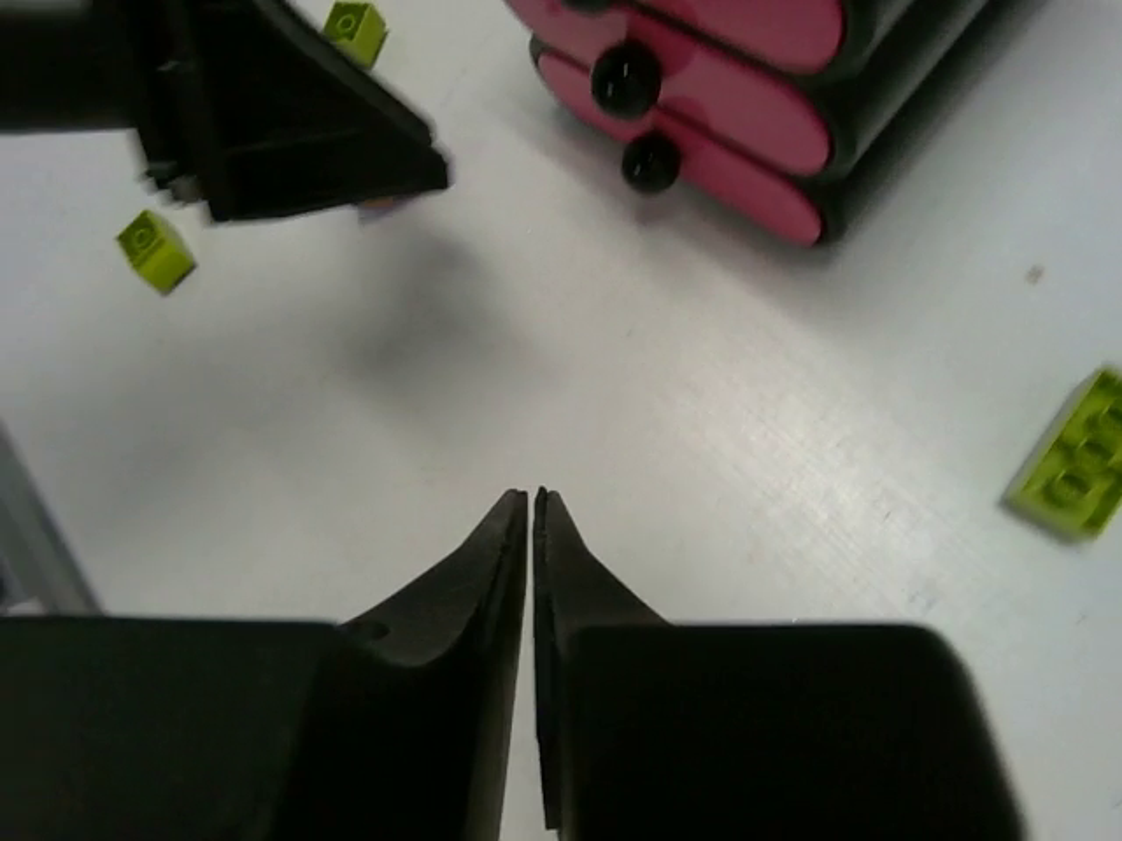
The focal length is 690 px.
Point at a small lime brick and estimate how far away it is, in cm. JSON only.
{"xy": [158, 253], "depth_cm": 45.7}
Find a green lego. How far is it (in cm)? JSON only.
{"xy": [356, 27], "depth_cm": 45.0}
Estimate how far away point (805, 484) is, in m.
0.317
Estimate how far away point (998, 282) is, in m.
0.312
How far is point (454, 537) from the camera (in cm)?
36.5
